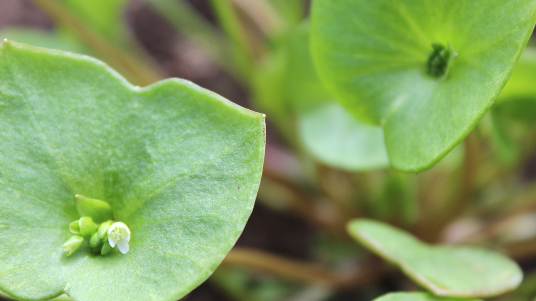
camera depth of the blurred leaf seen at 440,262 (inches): 4
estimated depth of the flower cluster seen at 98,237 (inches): 4
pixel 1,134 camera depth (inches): 4
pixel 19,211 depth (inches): 4
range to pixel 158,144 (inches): 4
